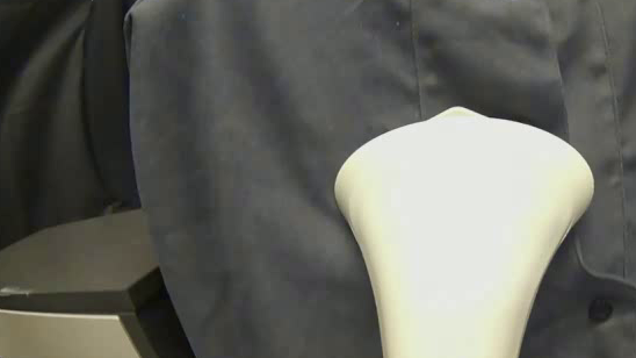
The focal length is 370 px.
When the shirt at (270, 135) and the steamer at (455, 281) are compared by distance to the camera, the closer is the steamer.
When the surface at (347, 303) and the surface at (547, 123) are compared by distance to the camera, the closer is the surface at (547, 123).
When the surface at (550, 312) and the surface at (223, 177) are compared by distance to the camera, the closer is the surface at (550, 312).
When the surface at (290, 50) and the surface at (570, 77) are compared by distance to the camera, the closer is the surface at (570, 77).
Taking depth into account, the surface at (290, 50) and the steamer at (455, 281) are 16.5 centimeters apart.
